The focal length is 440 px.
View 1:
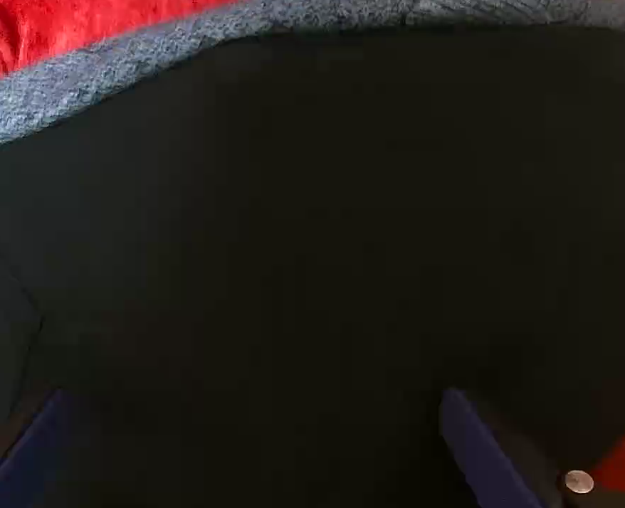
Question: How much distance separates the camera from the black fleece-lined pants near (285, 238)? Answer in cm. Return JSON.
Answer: {"value_cm": 11.8}

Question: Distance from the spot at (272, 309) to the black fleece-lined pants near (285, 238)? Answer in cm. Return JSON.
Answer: {"value_cm": 1.9}

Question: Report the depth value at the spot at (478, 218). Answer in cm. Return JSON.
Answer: {"value_cm": 12.4}

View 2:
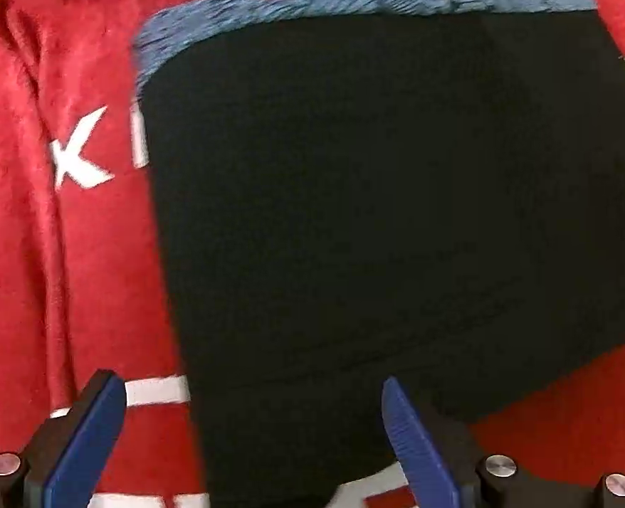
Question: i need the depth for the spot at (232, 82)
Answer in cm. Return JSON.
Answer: {"value_cm": 14.7}

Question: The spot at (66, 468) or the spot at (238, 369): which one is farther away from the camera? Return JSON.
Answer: {"value": "spot at (238, 369)"}

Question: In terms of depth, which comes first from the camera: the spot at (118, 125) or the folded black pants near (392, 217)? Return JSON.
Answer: {"value": "folded black pants near (392, 217)"}

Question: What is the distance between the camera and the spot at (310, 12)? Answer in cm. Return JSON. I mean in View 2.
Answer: {"value_cm": 15.5}

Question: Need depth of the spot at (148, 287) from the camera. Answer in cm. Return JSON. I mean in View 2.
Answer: {"value_cm": 20.2}

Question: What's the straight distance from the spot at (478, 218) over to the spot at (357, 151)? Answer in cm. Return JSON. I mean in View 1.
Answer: {"value_cm": 4.1}

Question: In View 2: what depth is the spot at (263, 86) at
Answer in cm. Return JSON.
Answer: {"value_cm": 14.7}

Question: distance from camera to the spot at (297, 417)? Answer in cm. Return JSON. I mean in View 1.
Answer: {"value_cm": 10.7}

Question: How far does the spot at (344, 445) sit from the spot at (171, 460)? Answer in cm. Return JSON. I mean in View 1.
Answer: {"value_cm": 4.5}

